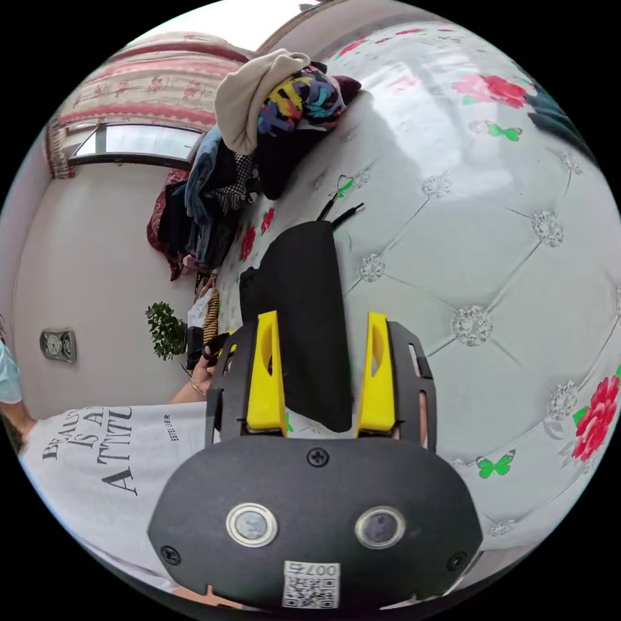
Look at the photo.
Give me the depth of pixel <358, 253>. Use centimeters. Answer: It's roughly 24.4 centimetres from the lens.
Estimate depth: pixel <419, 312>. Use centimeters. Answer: 17.4 centimetres from the camera.
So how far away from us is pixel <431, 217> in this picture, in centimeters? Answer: Approximately 16.3 centimetres.
